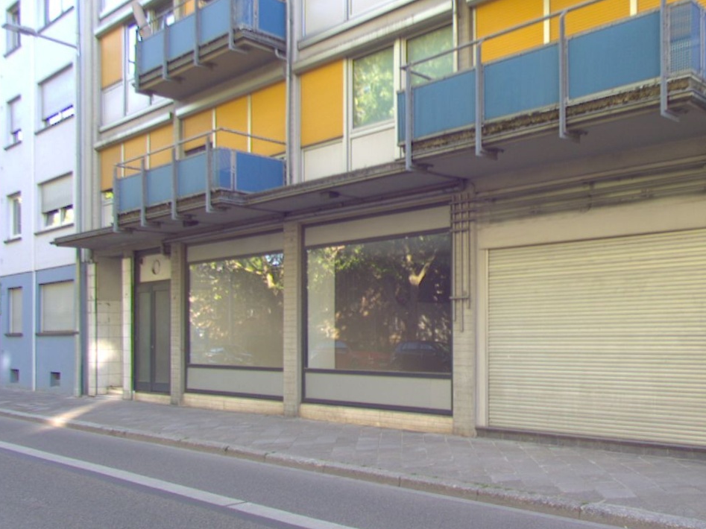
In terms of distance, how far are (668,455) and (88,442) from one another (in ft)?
29.3

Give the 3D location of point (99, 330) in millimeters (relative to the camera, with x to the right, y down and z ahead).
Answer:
(-6243, 1623, 19316)

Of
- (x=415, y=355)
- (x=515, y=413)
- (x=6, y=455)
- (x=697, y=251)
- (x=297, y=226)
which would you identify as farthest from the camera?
(x=415, y=355)

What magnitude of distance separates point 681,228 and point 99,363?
15133 mm

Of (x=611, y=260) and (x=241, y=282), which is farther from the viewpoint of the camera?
(x=241, y=282)

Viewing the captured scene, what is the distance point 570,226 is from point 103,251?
519 inches

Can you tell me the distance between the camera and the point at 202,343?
16496 millimetres

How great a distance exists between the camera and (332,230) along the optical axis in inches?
506

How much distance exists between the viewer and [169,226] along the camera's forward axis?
15080 millimetres

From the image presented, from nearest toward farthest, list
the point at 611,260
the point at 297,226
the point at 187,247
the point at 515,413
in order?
1. the point at 611,260
2. the point at 515,413
3. the point at 297,226
4. the point at 187,247

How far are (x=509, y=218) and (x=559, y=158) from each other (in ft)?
3.85

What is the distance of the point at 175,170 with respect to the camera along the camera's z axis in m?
13.8

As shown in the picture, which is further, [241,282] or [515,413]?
[241,282]

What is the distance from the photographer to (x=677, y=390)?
809 cm

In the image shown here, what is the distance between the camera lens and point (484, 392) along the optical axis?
10.1 m

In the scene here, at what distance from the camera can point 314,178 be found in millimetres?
13278

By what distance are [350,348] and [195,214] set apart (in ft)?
22.8

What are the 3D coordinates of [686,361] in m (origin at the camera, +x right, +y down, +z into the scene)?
(3.80, 1.06, 8.04)

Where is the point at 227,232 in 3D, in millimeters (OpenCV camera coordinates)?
(-2408, -577, 14991)

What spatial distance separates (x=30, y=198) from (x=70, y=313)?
4139mm

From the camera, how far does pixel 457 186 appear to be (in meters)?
10.5

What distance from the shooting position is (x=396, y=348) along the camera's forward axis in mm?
20443

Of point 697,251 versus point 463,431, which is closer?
point 697,251
